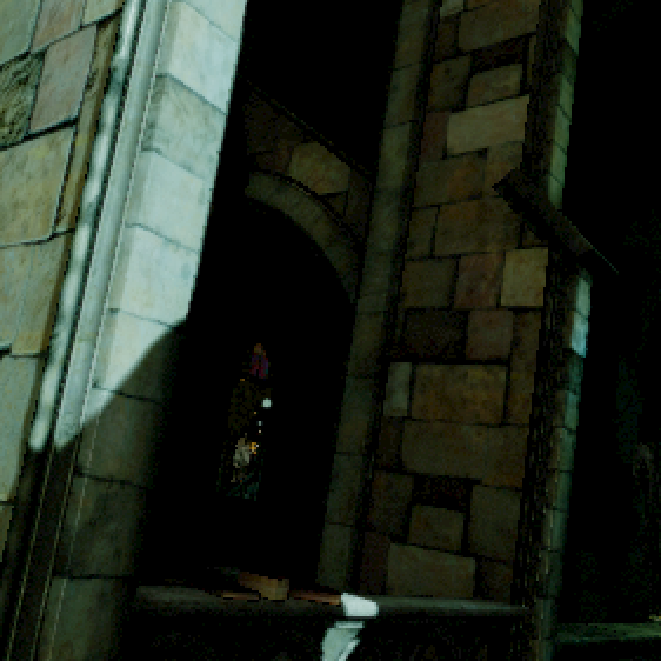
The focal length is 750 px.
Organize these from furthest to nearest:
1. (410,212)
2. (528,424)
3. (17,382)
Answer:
1. (410,212)
2. (528,424)
3. (17,382)

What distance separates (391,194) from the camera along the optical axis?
10.1 meters

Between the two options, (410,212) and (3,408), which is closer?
(3,408)

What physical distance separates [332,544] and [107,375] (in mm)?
6177

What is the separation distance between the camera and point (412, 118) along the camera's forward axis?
33.5 feet

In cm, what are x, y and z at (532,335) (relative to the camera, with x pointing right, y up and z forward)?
(211, -7, 854)

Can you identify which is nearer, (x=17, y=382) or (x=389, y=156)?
(x=17, y=382)

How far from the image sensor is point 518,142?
930 cm

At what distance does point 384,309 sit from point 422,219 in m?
1.22

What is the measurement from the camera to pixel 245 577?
4764 millimetres

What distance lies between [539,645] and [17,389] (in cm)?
614

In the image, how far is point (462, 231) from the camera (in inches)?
370

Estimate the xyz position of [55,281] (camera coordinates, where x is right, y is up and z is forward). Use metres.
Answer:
(-1.44, 0.26, 3.78)

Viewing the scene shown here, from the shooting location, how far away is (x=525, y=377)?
846cm

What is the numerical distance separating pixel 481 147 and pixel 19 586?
7811 mm

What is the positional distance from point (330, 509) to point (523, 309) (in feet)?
10.7

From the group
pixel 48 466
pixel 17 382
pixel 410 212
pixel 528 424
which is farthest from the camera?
pixel 410 212

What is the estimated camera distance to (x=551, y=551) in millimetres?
8007

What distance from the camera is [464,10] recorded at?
10.3m

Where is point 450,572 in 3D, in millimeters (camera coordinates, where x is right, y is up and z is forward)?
(1244, -2621, 8310)

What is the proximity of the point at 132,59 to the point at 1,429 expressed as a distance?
2.07 meters

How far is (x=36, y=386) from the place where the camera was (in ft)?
11.9
